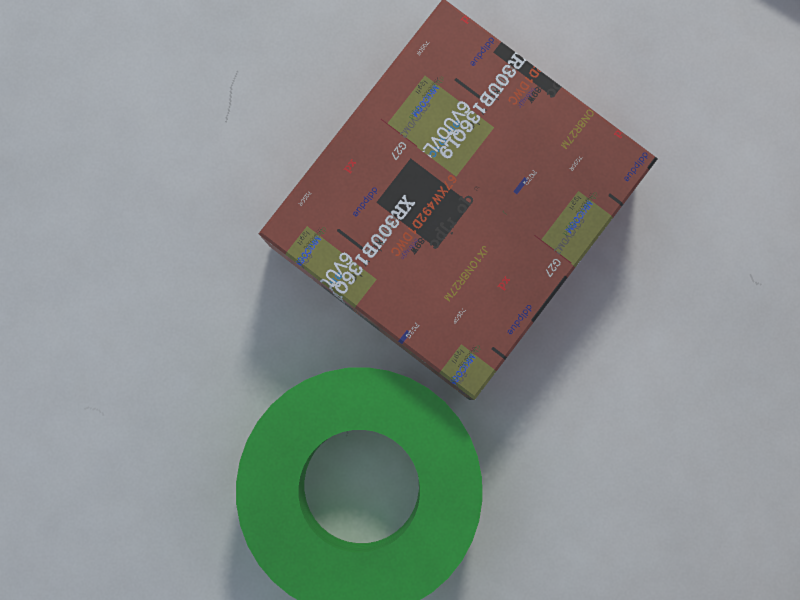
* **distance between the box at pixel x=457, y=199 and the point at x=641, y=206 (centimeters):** 6.1
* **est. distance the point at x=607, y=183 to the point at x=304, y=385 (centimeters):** 9.6
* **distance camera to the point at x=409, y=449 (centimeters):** 29.8
